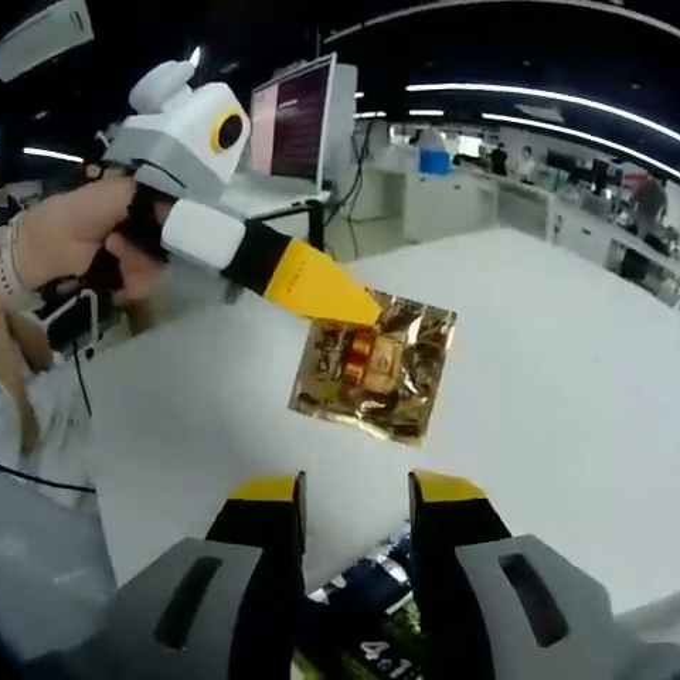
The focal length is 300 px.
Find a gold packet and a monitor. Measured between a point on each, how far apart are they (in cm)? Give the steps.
Gold packet: pixel (366, 378), depth: about 13.3 cm
Monitor: pixel (289, 105), depth: about 41.2 cm
Difference across the image: about 46.5 cm
Depth difference = 41.2 - 13.3 = 27.9 cm
Straight-line distance = sqrt(difference across the image^2 + depth difference^2) = sqrt(46.5^2 + 27.9^2) = 54.2 cm
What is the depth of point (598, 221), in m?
1.851
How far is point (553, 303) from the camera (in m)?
0.464
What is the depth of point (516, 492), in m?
0.197
